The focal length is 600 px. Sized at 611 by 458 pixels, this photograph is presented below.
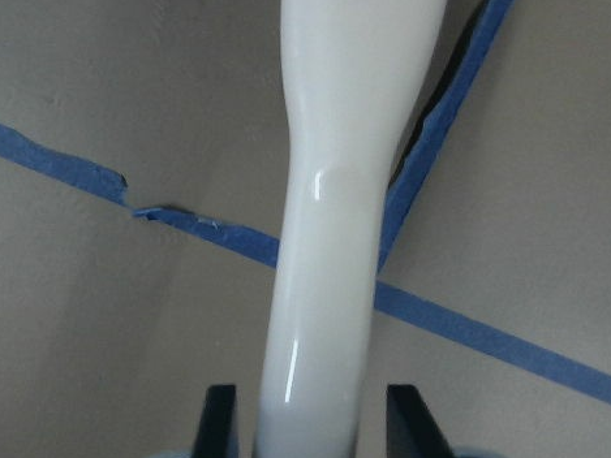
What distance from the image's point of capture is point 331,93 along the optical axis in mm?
138

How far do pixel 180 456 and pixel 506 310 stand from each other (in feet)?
0.411

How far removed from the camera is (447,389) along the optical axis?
22.1 centimetres

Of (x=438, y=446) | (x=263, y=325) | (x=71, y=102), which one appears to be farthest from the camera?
(x=263, y=325)

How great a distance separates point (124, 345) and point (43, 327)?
0.028 metres

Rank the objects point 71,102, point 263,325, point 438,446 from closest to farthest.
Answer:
point 438,446
point 71,102
point 263,325

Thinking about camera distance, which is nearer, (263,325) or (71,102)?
(71,102)

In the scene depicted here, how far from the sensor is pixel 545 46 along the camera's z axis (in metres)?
0.189

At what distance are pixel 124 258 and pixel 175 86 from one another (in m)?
0.060

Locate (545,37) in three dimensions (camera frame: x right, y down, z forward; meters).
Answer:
(0.074, -0.060, 0.188)

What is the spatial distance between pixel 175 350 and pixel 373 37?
0.426 feet

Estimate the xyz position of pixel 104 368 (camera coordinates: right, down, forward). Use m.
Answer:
(-0.071, 0.049, 0.212)

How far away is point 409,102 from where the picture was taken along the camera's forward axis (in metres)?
0.143

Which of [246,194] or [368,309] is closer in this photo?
[368,309]

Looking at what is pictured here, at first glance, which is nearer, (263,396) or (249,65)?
(263,396)

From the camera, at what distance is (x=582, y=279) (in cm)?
21.3

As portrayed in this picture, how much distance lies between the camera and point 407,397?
15.2cm

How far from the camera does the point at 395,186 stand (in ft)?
0.653

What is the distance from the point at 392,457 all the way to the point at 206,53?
12.7cm

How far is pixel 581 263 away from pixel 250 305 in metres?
0.114

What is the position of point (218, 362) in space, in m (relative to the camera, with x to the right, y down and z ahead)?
(-0.031, 0.047, 0.214)

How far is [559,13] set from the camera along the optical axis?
0.187 metres

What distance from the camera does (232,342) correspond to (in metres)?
0.212
